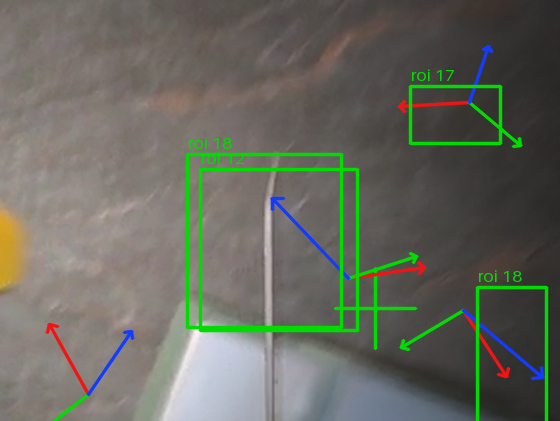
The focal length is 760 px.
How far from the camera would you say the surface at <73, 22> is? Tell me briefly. Looks like 39.3 cm.
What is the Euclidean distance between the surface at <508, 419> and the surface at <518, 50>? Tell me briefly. Looks like 13.0 cm.
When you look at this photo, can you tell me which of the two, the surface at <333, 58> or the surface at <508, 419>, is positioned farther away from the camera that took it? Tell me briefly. That would be the surface at <333, 58>.
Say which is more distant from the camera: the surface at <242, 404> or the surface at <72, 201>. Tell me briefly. The surface at <72, 201> is farther.
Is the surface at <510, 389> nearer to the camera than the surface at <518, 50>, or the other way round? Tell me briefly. The surface at <510, 389> sits closer.
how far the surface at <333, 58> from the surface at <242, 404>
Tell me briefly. Around 14.2 cm.
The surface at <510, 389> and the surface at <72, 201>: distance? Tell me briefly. Roughly 21.7 cm.
